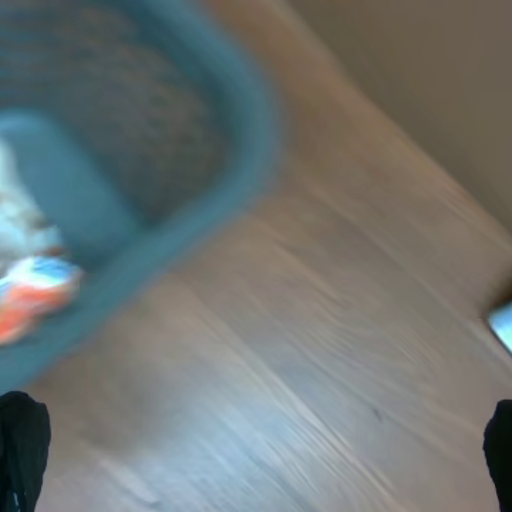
Q1. Hey, is the hand aimed at the grey slatted plastic basket at (121, 94) to within about 0.05 m? (yes/no)
A1. No

Q2. The grey slatted plastic basket at (121, 94) — how far ahead of the fingertips along the approach axis? (in m) Use a full sentence.
A2. The grey slatted plastic basket at (121, 94) lies ahead of the gripper tips, along the gripper axis, by 0.285 m.

